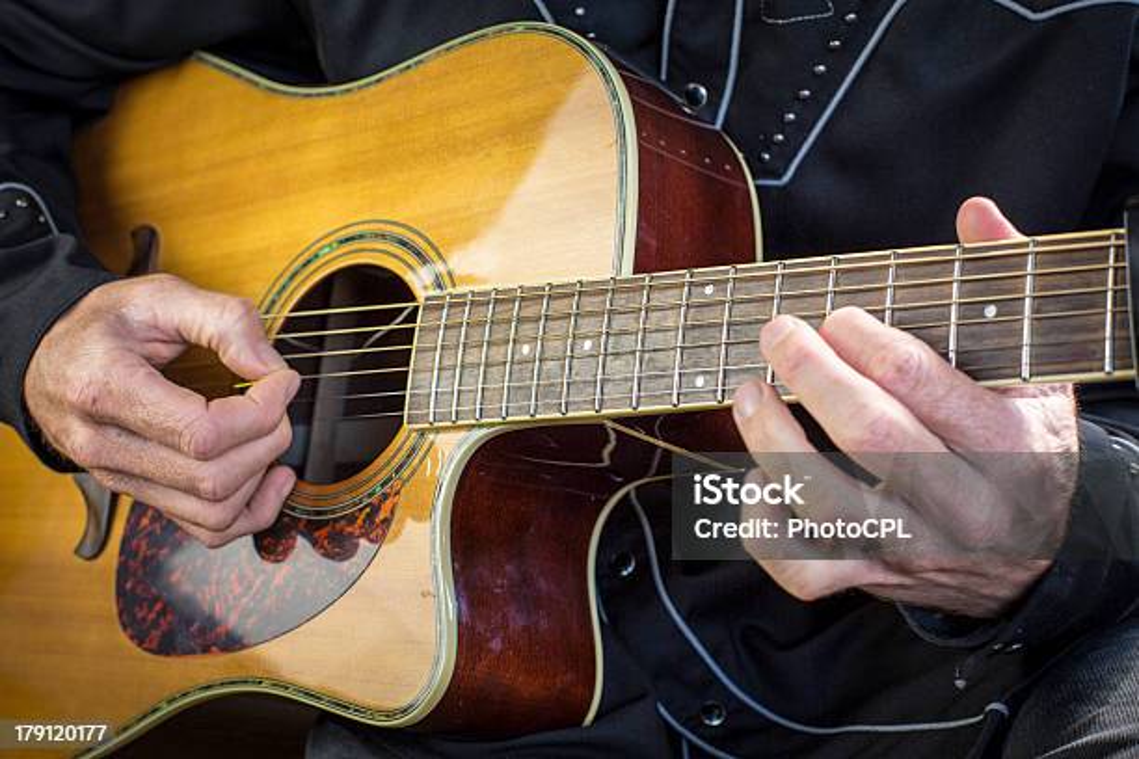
how wide the guitar neck is? (Unit: inches) Digits only.
1.9
